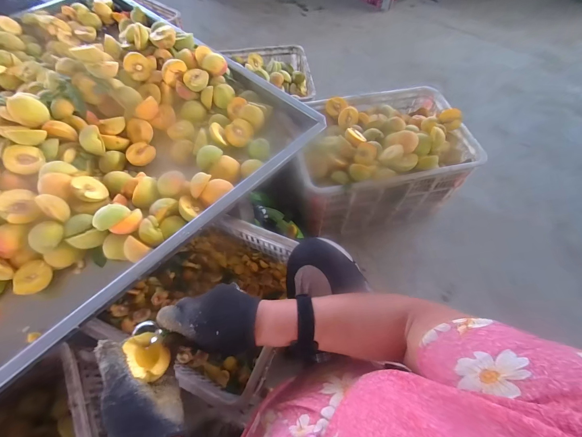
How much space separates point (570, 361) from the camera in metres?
0.190

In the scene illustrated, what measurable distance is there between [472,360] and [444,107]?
2.941 feet

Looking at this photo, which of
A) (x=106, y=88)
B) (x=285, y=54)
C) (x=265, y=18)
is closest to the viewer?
(x=106, y=88)

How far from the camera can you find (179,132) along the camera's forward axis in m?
0.630

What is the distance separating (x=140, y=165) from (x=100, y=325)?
0.364 meters

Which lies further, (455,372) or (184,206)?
(184,206)

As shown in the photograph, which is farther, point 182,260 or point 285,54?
point 285,54

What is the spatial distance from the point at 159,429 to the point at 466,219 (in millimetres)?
1317

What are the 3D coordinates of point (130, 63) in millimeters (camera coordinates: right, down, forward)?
(-376, -365, 630)

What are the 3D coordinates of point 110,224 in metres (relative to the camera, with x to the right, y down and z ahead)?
(-0.305, 0.010, 0.452)

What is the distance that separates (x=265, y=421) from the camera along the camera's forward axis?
0.342 meters

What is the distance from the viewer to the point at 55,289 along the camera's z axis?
48.2 centimetres

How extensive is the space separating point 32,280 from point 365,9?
7.428ft

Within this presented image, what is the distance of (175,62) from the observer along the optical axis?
630 millimetres

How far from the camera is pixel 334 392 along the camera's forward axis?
0.327m

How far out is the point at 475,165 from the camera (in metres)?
0.757

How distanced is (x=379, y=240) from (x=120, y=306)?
764 millimetres

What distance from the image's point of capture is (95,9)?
89.6cm

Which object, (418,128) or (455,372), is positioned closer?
(455,372)

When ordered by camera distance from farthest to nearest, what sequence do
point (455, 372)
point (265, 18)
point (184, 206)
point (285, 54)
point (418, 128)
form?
point (265, 18) > point (285, 54) > point (418, 128) > point (184, 206) > point (455, 372)

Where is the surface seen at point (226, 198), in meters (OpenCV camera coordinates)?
(-0.124, -0.037, 0.513)

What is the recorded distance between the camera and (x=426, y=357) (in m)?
0.278

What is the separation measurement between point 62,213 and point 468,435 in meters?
0.628
